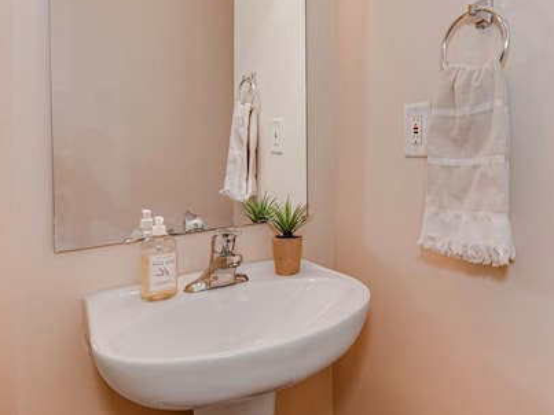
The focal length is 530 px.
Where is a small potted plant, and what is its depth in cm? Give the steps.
Location: (287, 235)
Opposite edges: (286, 274), (289, 197)
Span in pixels = √((289 - 286)² + (274 - 197)²) = 77 px
Physical span ≈ 17.8 cm
Depth = focal length × physical span / span in pixels = 530 × 17.8 / 77 = 122.5 cm
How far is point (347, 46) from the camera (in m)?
1.369
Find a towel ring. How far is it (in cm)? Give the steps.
Location: (480, 24)
Opposite edges: (443, 39), (505, 21)
Span in pixels = √((505 - 443)² + (39 - 21)²) = 65 px
Physical span ≈ 12.7 cm
Depth = focal length × physical span / span in pixels = 530 × 12.7 / 65 = 103.6 cm
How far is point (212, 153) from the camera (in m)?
1.207
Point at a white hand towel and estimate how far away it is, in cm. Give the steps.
Location: (469, 168)
Opposite edges: (469, 66), (470, 261)
Span in pixels = √((470 - 469)² + (261 - 66)²) = 195 px
Physical span ≈ 37.7 cm
Depth = focal length × physical span / span in pixels = 530 × 37.7 / 195 = 102.5 cm
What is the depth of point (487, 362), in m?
1.073
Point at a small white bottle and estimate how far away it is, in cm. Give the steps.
Location: (158, 264)
Opposite edges: (157, 300), (160, 216)
Span in pixels = √((160 - 157)² + (300 - 216)²) = 84 px
Physical span ≈ 16.0 cm
Depth = focal length × physical span / span in pixels = 530 × 16.0 / 84 = 101.0 cm
